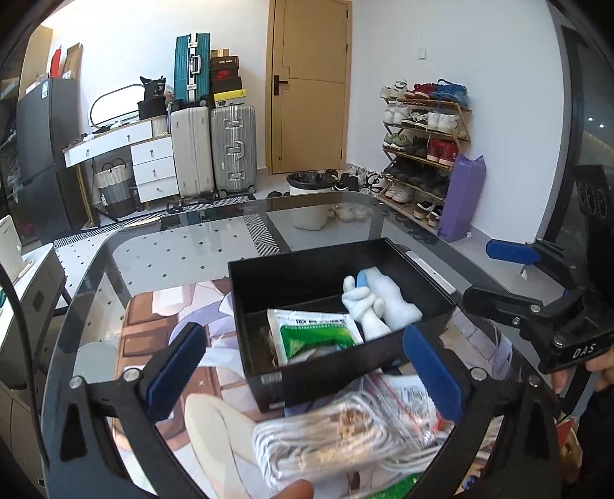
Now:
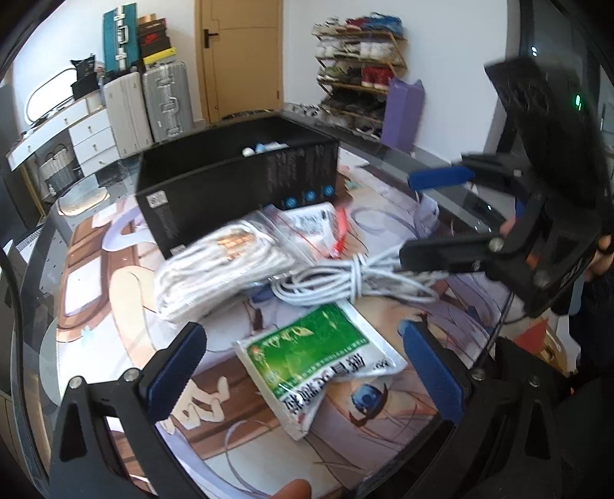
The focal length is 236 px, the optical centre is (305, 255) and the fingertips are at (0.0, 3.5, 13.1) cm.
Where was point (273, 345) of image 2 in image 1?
out of view
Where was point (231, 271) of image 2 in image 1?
[346, 454]
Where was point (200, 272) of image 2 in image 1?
[312, 448]
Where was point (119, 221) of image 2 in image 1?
[188, 320]
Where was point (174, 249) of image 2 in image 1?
[273, 405]
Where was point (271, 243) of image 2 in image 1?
[386, 428]
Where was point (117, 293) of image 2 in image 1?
[195, 424]
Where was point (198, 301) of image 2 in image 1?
[310, 475]
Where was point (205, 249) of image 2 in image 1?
[317, 423]
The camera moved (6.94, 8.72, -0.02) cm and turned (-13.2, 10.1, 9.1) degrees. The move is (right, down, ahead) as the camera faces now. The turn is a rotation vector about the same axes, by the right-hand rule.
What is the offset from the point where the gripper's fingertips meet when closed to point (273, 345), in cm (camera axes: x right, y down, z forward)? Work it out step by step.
Match in image 1: out of view, so can't triangulate
Estimated depth ≈ 13.1 cm
Right of the camera ≈ -1.9 cm
Down from the camera ≈ 5.3 cm
From the fingertips = (right, down, depth) - fingertips = (-1.9, 5.3, 13.1) - (0.0, 3.5, 13.1) = (-1.9, 1.8, 0.0) cm
Between the fingers? maybe
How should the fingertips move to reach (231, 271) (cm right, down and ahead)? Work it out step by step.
Match in image 1: (346, 454)
Lens distortion: too large to triangulate
Estimated depth ≈ 14.1 cm
Right of the camera ≈ -4.6 cm
Down from the camera ≈ 1.0 cm
From the fingertips = (right, down, depth) - fingertips = (-4.6, 1.0, 14.1) - (0.0, 3.5, 13.1) = (-4.6, -2.5, 1.0) cm
Between the fingers? no
